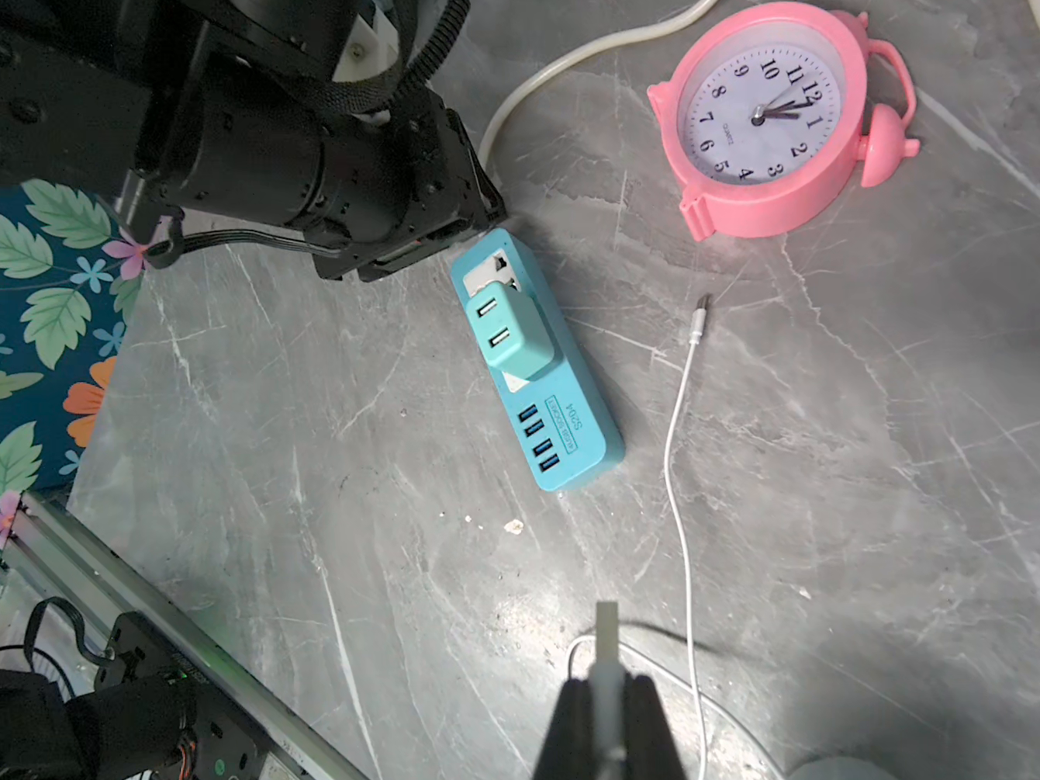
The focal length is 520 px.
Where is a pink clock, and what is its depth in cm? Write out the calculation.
Location: (758, 105)
Opposite edges: (672, 167), (898, 54)
Size in pixels = sqrt((898 - 672)^2 + (167 - 54)^2) = 253 px
Physical size ≈ 13.6 cm
Distance = focal length * physical size / size in pixels = 520 * 13.6 / 253 = 28.0 cm
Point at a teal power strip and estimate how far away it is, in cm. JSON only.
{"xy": [562, 423], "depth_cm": 30.3}
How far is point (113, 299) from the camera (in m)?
0.557
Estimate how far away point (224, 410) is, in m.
0.459
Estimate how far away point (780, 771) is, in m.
0.261
